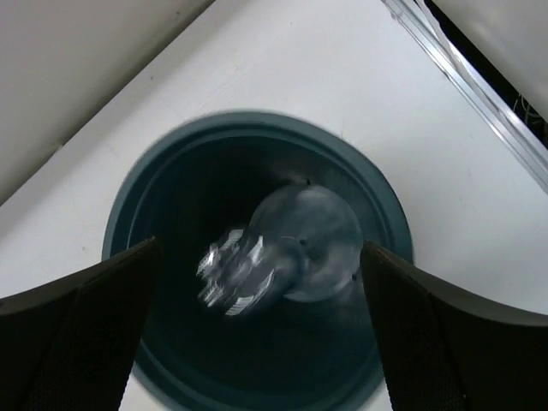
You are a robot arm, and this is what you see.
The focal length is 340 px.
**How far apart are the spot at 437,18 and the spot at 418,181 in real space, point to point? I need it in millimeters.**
238 mm

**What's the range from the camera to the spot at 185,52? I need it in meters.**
0.512 m

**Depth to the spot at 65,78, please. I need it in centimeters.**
47.5 cm

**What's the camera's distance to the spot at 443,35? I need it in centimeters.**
44.8 cm

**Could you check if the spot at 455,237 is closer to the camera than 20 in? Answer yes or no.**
Yes

